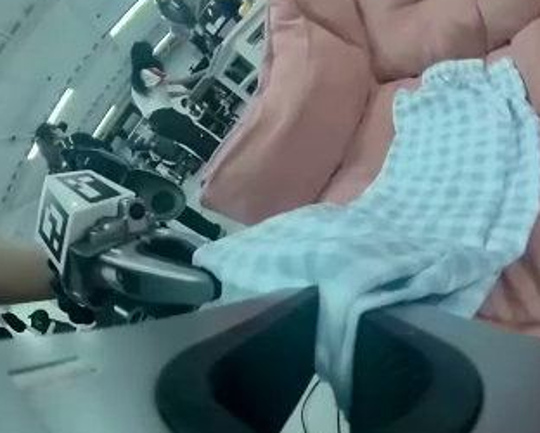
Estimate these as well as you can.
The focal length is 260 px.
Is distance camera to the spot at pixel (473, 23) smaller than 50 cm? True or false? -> true
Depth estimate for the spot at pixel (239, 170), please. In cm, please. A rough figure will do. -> 37 cm
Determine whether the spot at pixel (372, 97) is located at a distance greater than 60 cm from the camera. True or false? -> false
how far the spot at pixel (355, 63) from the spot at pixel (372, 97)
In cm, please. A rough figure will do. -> 8 cm
